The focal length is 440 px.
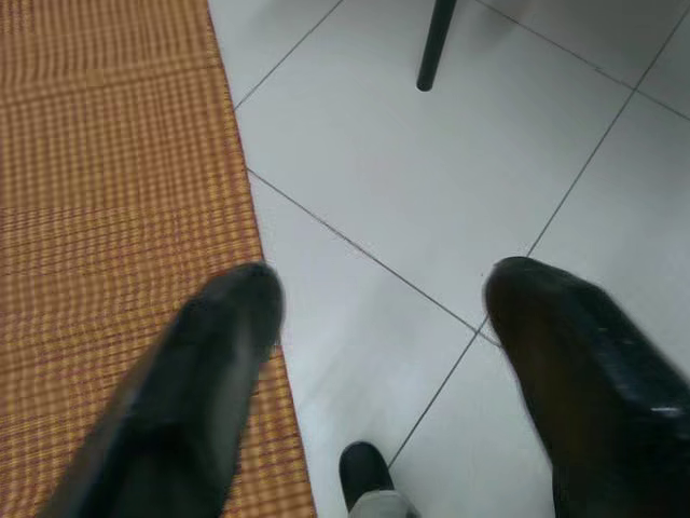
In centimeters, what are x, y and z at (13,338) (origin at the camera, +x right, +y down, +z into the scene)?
(-49.6, 11.8, 64.3)

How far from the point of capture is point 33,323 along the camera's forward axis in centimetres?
65.0

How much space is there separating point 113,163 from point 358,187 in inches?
16.06

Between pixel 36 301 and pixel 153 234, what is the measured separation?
198mm

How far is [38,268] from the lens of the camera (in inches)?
26.52

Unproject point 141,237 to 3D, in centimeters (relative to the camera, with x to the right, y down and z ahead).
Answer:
(-32.6, -3.3, 68.9)

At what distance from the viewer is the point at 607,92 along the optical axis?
84.3cm

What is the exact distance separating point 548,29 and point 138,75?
79.3 cm

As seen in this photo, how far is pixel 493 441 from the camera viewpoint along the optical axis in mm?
626

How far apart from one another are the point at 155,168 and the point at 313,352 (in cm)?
39.8

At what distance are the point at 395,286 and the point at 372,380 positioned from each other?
0.147 meters

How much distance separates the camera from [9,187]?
0.705m

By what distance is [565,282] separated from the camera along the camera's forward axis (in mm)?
79

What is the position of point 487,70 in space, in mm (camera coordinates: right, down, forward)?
(270, -363, 838)

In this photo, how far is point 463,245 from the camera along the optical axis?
2.323 feet

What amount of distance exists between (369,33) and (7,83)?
0.647 m

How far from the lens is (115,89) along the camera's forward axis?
2.477 feet

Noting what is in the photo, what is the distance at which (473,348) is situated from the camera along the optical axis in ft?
2.171
